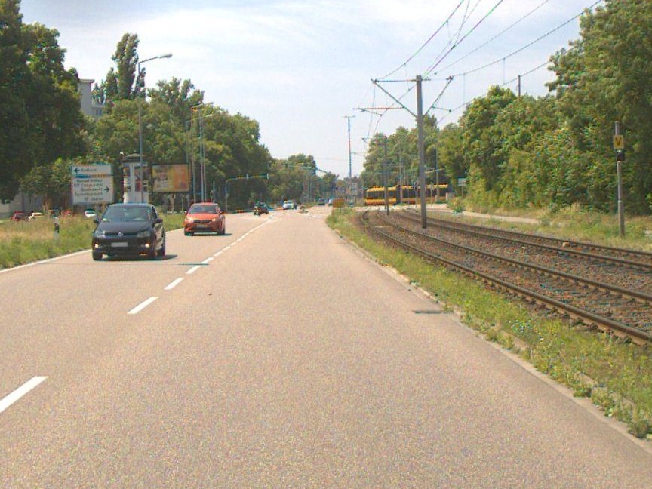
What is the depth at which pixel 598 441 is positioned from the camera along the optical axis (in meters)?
7.95

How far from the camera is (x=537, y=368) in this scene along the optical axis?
11.4 m

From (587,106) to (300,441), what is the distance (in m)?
56.4

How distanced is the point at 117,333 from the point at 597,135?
5097cm

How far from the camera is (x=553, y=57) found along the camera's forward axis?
224 feet

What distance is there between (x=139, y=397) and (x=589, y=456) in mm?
3757

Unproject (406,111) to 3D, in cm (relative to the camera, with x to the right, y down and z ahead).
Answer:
(405, -644, 6176)

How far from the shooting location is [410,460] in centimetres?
743

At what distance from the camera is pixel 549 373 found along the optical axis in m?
11.1

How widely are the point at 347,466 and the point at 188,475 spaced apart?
944 mm

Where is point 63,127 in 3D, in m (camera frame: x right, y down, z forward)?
(-16.12, -6.86, 73.95)

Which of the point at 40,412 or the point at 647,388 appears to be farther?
the point at 647,388

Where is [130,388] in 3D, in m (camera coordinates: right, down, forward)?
(-1.62, 1.13, 10.08)

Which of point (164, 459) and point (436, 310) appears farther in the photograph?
point (436, 310)

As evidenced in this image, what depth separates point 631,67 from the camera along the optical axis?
177ft

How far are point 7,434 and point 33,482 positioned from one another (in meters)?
1.47

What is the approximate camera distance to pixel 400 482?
6767mm

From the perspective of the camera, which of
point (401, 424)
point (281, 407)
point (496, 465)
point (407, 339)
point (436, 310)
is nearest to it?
point (496, 465)

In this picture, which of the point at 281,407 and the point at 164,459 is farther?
the point at 281,407

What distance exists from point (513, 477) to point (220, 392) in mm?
3437

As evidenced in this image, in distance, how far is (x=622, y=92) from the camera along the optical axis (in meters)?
54.6

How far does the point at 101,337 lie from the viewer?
45.4 feet

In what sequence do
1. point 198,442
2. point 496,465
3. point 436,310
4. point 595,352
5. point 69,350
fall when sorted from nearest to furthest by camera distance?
1. point 496,465
2. point 198,442
3. point 595,352
4. point 69,350
5. point 436,310
